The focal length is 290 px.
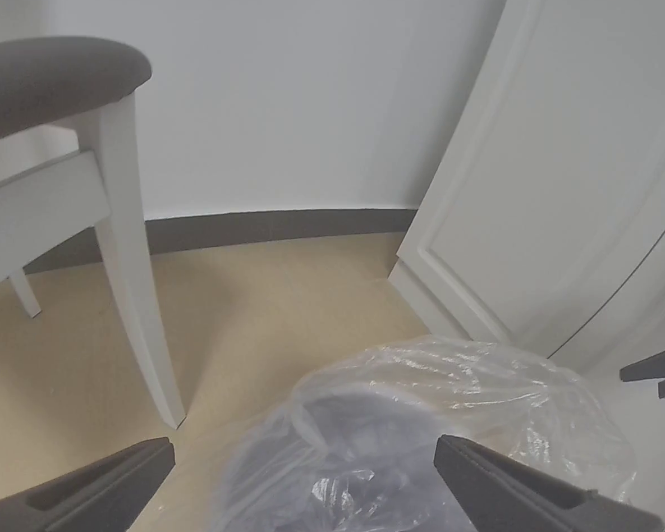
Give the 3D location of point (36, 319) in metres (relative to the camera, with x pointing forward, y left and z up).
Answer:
(0.371, 0.551, -0.086)

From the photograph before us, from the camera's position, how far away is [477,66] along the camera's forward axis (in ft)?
2.332

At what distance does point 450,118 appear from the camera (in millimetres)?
800

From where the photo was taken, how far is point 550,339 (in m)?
0.420

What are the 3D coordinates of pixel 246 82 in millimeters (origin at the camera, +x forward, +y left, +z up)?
(489, 154, 352)

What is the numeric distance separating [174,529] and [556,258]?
2.206ft

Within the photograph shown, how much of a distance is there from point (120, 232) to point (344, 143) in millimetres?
630

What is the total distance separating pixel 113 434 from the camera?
0.970 ft

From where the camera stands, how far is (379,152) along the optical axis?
2.513 feet

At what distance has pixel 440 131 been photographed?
2.663 ft

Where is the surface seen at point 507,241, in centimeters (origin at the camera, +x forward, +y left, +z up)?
(48.0, -31.1, 4.9)

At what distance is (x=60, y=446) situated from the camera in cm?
24.7

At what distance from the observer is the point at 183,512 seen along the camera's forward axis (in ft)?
0.846

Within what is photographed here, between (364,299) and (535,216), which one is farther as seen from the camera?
(364,299)

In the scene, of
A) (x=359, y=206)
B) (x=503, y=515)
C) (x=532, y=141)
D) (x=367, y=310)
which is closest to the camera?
(x=503, y=515)

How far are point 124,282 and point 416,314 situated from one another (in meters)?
0.646

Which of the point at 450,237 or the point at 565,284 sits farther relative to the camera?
the point at 450,237

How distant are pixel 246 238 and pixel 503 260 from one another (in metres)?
0.578

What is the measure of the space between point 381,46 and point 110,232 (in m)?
0.675

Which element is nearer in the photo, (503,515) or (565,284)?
(503,515)

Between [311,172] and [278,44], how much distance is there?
302 mm

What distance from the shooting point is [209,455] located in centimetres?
32.8

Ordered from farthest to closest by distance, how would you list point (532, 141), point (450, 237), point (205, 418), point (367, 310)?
point (367, 310) > point (450, 237) > point (532, 141) > point (205, 418)
